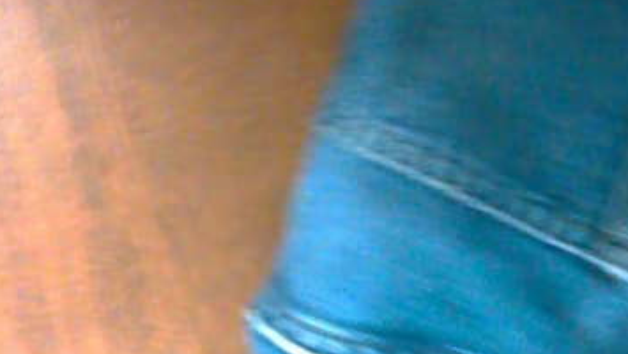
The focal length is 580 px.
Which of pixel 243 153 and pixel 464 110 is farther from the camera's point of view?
pixel 243 153

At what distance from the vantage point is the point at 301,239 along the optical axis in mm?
173

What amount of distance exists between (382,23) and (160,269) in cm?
12.2

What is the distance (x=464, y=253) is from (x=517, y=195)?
0.023 m

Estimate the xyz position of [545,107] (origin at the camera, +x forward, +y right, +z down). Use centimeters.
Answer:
(15.6, 6.5, -2.0)

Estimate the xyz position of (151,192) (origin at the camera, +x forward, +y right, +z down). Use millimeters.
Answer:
(220, -57, 6)

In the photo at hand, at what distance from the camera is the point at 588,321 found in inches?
6.09

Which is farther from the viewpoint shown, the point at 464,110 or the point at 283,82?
the point at 283,82

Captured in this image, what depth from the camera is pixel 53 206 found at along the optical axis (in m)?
0.221

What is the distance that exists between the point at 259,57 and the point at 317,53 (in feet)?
0.068

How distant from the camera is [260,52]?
0.216 metres

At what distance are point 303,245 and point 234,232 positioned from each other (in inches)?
2.11

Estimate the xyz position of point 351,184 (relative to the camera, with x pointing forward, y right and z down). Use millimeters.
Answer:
(165, 11, 2)

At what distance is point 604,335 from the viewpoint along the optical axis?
15.4cm

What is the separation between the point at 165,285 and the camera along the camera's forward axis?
0.724 feet

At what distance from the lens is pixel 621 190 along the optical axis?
0.155m

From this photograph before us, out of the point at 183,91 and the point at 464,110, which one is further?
the point at 183,91

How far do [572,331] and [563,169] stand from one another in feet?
0.157

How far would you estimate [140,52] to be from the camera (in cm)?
21.8

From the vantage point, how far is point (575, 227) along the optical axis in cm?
15.6

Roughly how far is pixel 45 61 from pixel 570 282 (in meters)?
0.189
